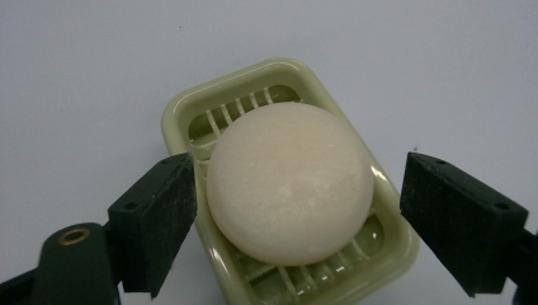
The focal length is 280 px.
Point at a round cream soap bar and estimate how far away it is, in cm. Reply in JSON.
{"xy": [289, 182], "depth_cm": 10.1}
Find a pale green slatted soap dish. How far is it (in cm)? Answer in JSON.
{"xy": [190, 108], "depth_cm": 14.3}
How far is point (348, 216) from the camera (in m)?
0.099
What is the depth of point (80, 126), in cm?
16.9
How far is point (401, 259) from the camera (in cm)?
10.9
